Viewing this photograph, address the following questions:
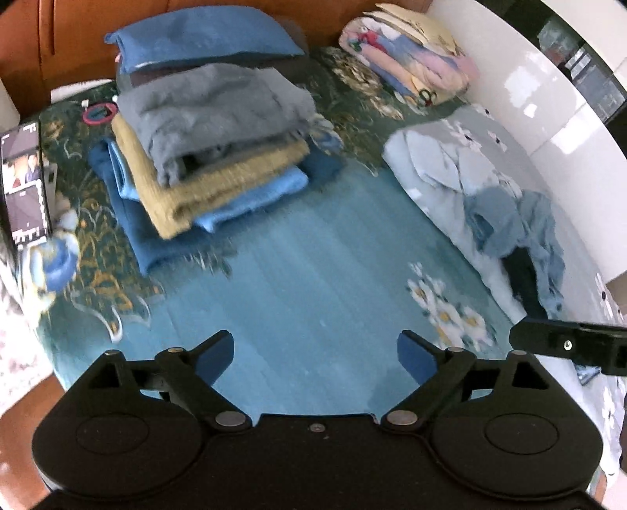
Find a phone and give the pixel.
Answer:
(25, 179)

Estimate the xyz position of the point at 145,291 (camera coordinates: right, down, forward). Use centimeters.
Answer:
(-21.3, 3.9, 31.4)

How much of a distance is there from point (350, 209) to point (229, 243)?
0.233 m

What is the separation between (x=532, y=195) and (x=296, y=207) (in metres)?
0.656

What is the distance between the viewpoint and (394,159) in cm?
56.7

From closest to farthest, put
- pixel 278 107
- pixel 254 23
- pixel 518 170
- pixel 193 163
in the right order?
pixel 193 163, pixel 278 107, pixel 254 23, pixel 518 170

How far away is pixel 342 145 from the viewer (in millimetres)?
610

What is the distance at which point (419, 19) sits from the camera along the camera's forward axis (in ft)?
2.430

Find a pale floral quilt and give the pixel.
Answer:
(451, 157)

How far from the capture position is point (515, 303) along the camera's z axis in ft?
1.758

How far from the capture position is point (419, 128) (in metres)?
0.694

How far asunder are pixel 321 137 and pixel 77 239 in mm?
509

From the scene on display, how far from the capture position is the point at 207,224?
0.359 meters

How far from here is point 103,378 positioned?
0.068 meters

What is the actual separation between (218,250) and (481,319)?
20.19 inches

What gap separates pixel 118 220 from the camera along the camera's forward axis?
0.335 m

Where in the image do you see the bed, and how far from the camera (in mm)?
(313, 255), 443 mm

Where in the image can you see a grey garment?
[218,110]

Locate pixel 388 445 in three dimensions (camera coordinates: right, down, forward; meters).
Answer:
(0.014, 0.037, 0.048)

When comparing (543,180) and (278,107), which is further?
(543,180)

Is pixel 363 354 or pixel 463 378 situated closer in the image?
pixel 463 378
